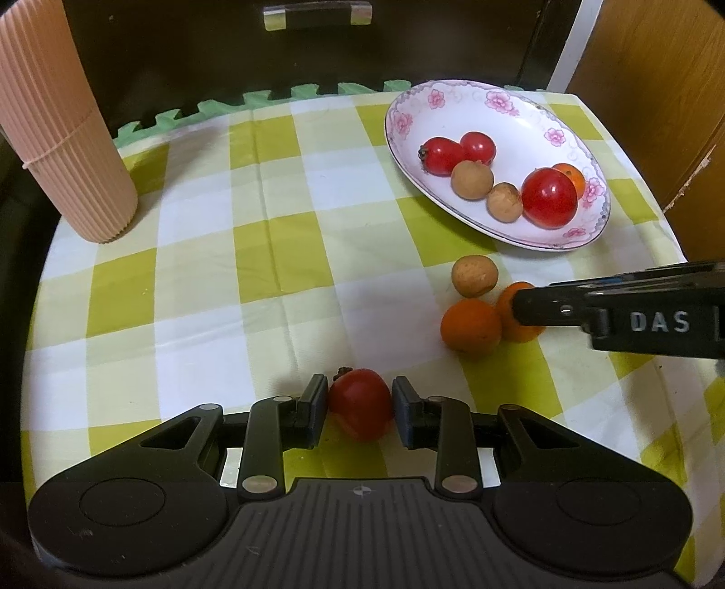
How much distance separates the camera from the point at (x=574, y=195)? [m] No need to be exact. approximately 0.19 meters
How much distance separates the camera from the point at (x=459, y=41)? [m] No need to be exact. approximately 0.25 meters
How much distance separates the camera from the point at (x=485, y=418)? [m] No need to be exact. approximately 0.10 meters
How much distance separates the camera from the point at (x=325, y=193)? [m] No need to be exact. approximately 0.23 meters
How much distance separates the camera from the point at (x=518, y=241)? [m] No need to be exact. approximately 0.18 meters
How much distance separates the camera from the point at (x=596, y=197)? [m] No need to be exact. approximately 0.21 meters
